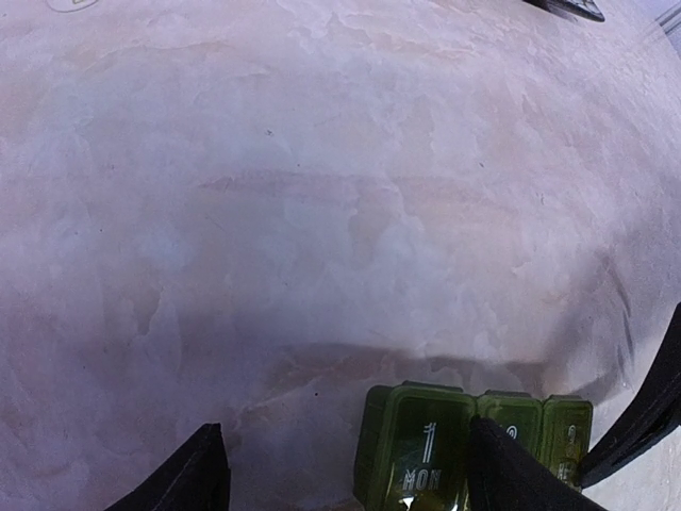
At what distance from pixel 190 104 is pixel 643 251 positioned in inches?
10.14

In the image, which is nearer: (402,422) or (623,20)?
(402,422)

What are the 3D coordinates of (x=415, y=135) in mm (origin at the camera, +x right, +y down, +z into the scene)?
(30, -49, 146)

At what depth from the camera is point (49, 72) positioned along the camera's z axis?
0.348ft

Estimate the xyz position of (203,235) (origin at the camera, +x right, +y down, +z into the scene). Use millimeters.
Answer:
(-43, -6, 112)

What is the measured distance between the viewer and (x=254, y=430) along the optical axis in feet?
0.34

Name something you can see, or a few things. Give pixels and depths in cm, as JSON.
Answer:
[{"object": "pill box", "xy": [420, 441], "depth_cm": 9.0}]

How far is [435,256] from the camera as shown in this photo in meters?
0.13

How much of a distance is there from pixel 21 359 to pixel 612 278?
0.26 meters

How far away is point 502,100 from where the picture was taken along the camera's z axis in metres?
0.17

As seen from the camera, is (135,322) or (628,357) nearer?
(135,322)

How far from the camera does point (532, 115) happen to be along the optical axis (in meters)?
0.18

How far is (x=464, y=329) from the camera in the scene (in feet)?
0.43

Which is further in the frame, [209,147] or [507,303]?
[507,303]

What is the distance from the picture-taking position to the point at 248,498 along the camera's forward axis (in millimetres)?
96

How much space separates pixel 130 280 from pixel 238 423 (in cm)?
5.4

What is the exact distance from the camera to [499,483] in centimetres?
7.0

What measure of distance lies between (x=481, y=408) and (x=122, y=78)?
16.8 centimetres
